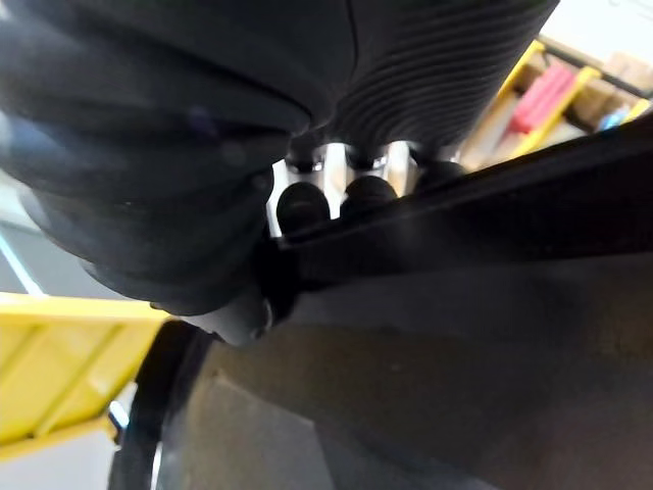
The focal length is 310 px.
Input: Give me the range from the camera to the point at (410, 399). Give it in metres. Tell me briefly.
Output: Looks like 0.079 metres.
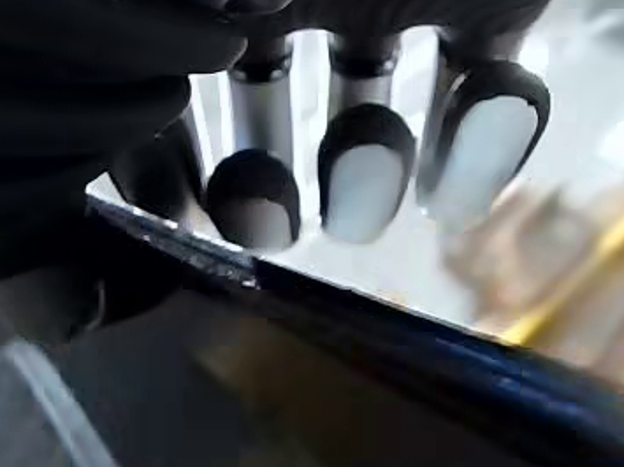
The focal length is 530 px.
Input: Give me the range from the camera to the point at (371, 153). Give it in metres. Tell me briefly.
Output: Looks like 0.109 metres.
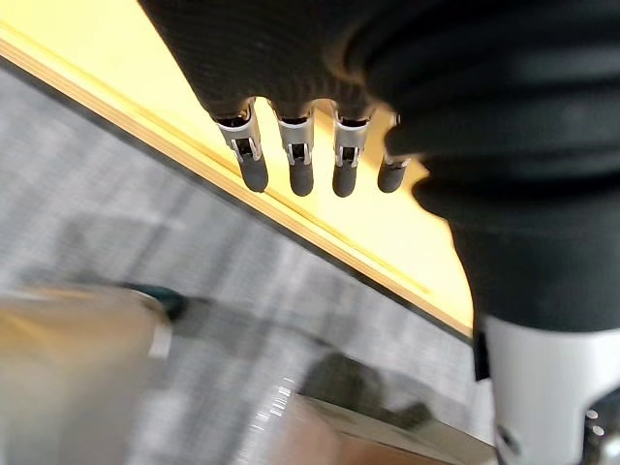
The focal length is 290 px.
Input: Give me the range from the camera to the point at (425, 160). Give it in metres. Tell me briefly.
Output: Looks like 0.061 metres.
